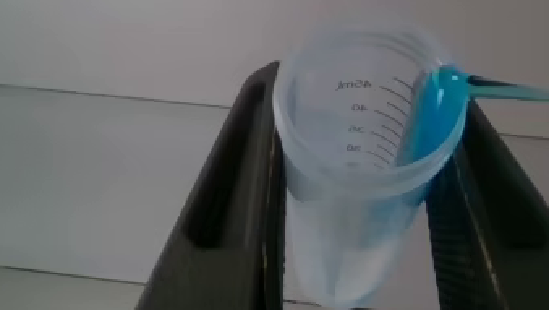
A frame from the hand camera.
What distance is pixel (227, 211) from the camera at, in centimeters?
Roughly 8.5 centimeters.
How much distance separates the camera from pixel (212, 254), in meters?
Roughly 0.078 meters.
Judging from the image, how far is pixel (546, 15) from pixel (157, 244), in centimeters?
Roughly 89.5 centimeters.
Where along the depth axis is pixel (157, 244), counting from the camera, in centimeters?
Roughly 117.8 centimeters.
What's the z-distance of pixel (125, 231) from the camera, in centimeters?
Roughly 118.5 centimeters.
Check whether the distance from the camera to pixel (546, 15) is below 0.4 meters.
No.
